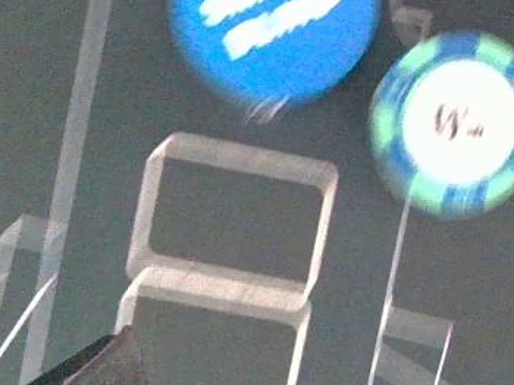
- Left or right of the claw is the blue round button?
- Should be left.
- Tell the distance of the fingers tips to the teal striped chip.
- Something like 2.6 in.
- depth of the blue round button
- The blue round button sits about 5.6 in away.
